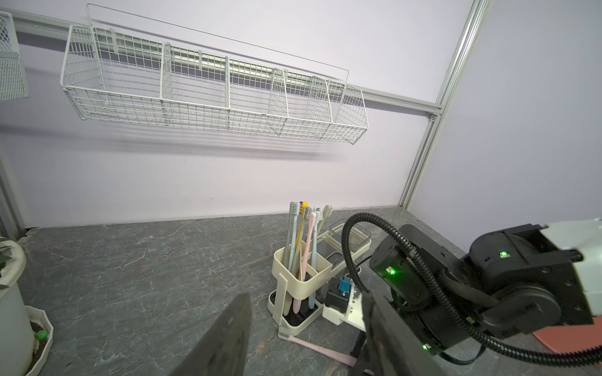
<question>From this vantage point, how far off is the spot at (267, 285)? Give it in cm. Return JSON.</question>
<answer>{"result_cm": 44}</answer>
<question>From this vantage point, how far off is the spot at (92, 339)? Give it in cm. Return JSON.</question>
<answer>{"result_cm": 31}</answer>
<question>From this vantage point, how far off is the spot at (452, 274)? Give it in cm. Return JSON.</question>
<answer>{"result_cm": 20}</answer>
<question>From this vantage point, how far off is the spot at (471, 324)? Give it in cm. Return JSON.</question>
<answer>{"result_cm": 19}</answer>
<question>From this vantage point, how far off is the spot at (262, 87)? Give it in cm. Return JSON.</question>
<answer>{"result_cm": 55}</answer>
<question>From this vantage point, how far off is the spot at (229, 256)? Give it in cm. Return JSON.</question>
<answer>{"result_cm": 49}</answer>
